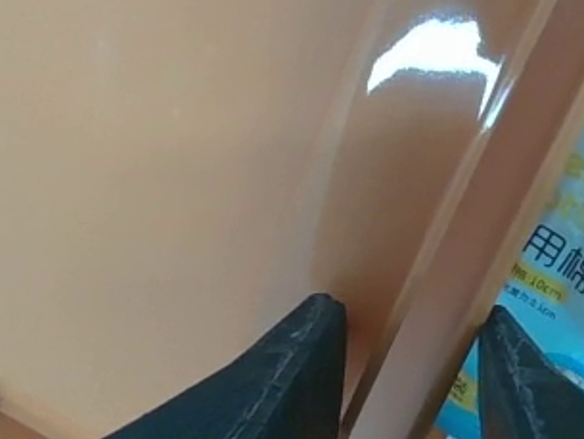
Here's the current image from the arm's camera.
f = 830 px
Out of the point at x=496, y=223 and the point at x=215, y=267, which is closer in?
the point at x=496, y=223

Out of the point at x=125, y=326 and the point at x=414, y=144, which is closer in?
the point at x=414, y=144

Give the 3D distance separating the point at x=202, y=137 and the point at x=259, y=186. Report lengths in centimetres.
around 1.5 cm

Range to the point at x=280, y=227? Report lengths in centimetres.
around 15.9 cm

